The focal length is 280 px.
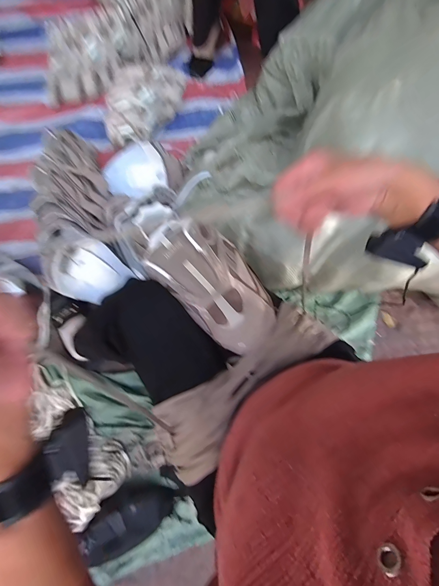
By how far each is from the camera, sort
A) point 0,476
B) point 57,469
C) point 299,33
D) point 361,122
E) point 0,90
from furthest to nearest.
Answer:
point 0,90
point 299,33
point 361,122
point 57,469
point 0,476

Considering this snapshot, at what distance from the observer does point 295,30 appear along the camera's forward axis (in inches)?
32.31

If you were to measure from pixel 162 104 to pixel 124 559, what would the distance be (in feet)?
4.12

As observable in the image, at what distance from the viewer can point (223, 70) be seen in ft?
3.39

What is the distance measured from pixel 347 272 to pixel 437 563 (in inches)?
23.18

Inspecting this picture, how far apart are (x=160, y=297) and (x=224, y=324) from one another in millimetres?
117

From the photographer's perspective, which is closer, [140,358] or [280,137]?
[140,358]

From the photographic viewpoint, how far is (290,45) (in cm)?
83.3

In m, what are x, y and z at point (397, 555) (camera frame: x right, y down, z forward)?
(0.095, 0.139, 0.149)

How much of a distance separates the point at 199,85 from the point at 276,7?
0.33m

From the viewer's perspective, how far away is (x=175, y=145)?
94.7cm

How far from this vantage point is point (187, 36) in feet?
3.21

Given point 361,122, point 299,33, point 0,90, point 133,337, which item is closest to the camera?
point 133,337

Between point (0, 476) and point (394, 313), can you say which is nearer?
point (0, 476)

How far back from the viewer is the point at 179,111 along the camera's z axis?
0.96 m

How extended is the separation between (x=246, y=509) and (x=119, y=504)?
1.940 feet

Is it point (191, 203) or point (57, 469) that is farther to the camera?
point (191, 203)

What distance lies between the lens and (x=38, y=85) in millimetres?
949

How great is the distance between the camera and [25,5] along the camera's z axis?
102.7 centimetres

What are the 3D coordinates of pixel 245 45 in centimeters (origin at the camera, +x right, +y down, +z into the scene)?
(9.8, -94.5, 107.0)

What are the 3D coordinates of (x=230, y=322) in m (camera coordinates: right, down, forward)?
(0.017, 0.045, 0.430)

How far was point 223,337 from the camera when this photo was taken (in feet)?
1.50

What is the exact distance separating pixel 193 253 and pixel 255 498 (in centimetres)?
33.0
